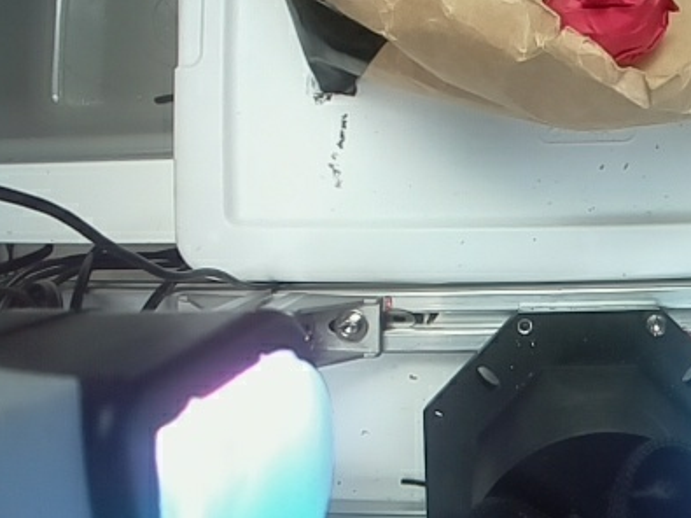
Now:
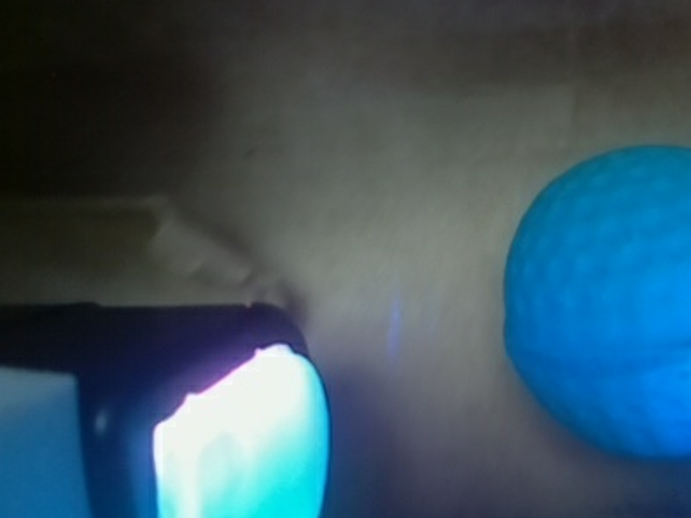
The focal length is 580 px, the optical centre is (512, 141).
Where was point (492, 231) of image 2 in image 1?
out of view
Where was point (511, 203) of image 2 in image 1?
out of view
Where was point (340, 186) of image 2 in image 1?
out of view
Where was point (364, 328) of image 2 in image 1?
out of view
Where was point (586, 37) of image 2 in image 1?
out of view
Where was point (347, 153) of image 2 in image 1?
out of view
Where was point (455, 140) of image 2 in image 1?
out of view
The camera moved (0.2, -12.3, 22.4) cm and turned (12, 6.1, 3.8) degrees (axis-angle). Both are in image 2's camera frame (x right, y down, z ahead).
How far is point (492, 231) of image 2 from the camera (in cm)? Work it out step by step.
In image 1: out of view, so can't triangulate
Depth ~ 9.7 cm
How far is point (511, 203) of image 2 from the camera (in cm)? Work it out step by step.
In image 1: out of view, so can't triangulate
Depth ~ 9.8 cm
